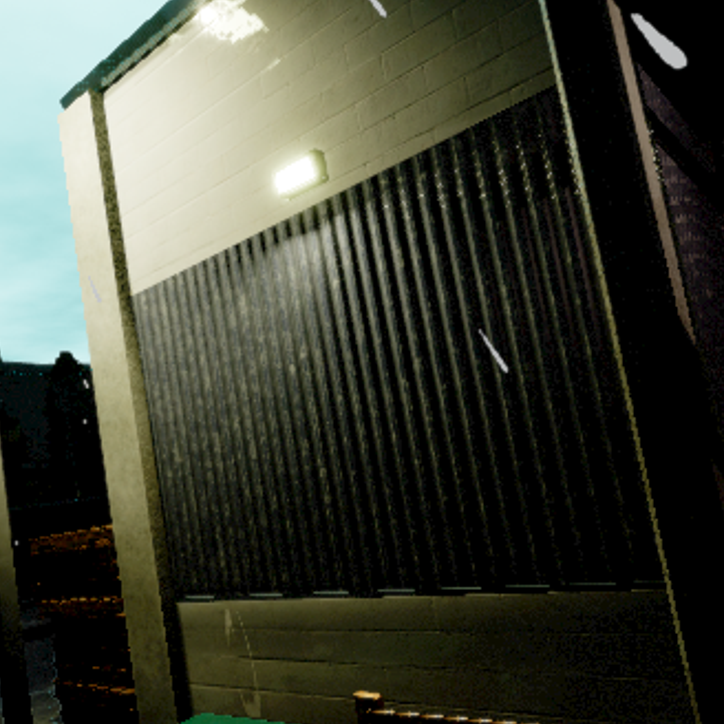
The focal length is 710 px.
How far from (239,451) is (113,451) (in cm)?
186

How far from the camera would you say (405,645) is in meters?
5.80

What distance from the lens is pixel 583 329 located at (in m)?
5.09

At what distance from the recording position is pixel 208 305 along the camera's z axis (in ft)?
23.8

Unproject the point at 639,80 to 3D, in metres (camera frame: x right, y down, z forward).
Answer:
(1.77, -1.82, 4.96)

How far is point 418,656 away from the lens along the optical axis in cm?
572

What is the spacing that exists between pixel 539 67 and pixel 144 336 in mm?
4828

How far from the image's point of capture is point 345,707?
6.11m

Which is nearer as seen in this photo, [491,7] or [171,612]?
[491,7]

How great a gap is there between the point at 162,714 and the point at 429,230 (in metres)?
5.74

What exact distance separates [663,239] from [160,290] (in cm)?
584

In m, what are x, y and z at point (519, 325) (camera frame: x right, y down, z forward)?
(1.13, -0.26, 5.35)

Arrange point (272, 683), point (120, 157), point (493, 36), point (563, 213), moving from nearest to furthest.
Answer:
1. point (563, 213)
2. point (493, 36)
3. point (272, 683)
4. point (120, 157)

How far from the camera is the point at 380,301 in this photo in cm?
605

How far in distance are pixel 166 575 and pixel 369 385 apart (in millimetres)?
3362

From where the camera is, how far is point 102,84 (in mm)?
8293

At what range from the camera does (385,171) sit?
19.9ft

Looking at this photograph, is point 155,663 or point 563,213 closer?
point 563,213

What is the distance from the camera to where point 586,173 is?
3121 mm

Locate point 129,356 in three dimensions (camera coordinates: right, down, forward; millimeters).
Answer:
(-2641, -65, 7769)

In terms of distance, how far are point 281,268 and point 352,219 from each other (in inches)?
34.6

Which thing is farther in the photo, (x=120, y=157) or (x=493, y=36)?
(x=120, y=157)

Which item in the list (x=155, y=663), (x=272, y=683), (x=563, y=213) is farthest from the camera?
(x=155, y=663)
